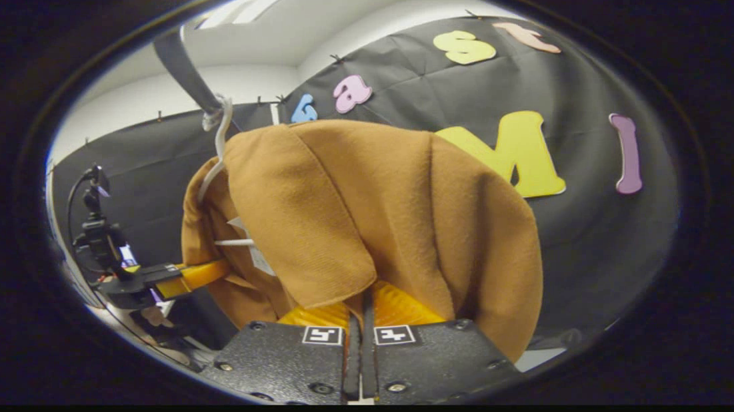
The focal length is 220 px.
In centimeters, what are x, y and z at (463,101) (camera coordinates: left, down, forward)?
(-27.5, -33.3, 48.5)

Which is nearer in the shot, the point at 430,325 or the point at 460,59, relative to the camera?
the point at 430,325

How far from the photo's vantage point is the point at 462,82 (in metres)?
0.460

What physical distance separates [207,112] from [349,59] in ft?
2.690

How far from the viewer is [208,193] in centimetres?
20.2

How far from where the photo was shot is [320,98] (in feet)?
2.963

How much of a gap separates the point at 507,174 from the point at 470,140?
14.9 centimetres

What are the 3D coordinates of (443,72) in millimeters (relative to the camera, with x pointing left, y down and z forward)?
(-230, -450, 481)

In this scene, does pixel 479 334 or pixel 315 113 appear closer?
pixel 479 334

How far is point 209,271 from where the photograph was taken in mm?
193

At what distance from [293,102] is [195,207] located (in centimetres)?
115.9

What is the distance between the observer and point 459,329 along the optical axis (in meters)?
0.066

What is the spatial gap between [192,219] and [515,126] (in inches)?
26.81

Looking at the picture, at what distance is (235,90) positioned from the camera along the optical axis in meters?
1.122

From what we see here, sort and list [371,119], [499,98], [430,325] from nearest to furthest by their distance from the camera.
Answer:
1. [430,325]
2. [499,98]
3. [371,119]

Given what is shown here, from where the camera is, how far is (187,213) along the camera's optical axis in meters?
0.190

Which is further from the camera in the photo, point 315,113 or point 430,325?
point 315,113

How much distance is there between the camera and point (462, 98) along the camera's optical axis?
1.582 feet

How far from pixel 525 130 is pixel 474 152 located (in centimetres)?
17.4

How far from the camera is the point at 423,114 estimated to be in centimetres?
59.5

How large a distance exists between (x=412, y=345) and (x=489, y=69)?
0.659 meters

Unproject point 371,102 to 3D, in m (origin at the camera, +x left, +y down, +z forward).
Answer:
(-0.021, -0.444, 0.711)

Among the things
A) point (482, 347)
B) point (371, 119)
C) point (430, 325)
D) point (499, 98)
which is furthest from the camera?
point (371, 119)
